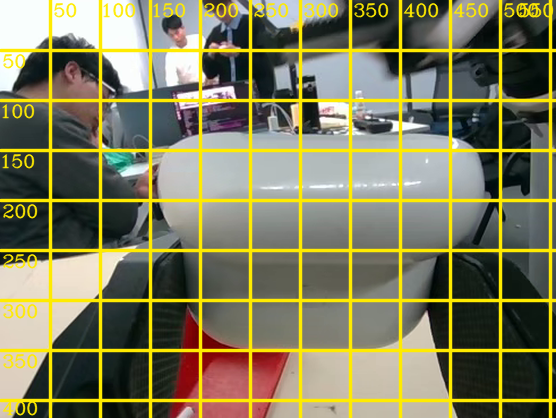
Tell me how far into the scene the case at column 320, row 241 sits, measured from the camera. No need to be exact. Approximately 75mm.
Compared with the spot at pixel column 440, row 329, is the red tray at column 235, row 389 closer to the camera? No.
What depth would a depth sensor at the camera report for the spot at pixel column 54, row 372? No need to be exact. It's roughly 60mm from the lens.
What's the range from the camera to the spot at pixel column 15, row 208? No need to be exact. Maybe 894mm.
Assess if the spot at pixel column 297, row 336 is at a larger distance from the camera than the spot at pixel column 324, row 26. No.
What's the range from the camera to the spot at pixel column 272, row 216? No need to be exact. It's about 74mm away.
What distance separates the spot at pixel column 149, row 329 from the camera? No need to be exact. It's about 67mm away.
